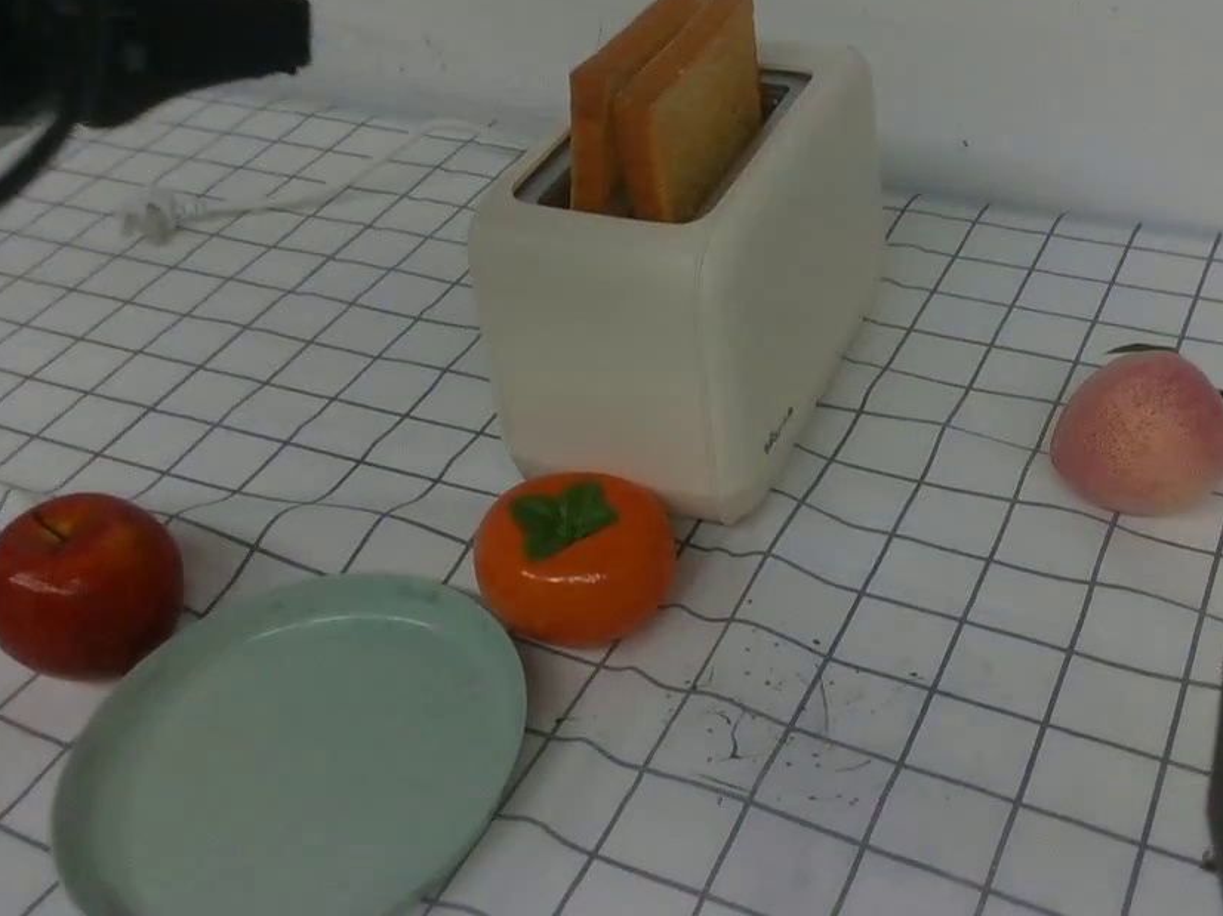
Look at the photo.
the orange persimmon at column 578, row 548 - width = 8 cm
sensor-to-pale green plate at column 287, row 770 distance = 55 cm
